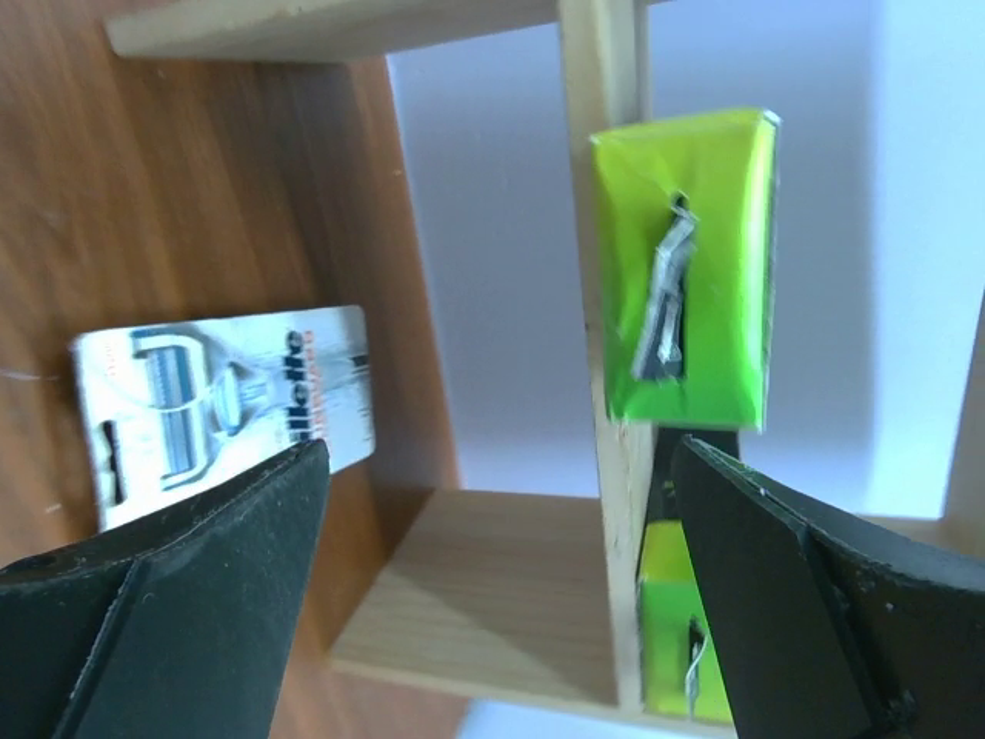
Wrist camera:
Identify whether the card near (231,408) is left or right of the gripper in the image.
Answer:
Aligning the TCP with the card near (231,408) requires a shift to the left.
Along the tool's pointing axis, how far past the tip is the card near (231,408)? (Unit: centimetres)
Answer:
The along-axis distance from the fingertips to the card near (231,408) works out to 10.1 centimeters.
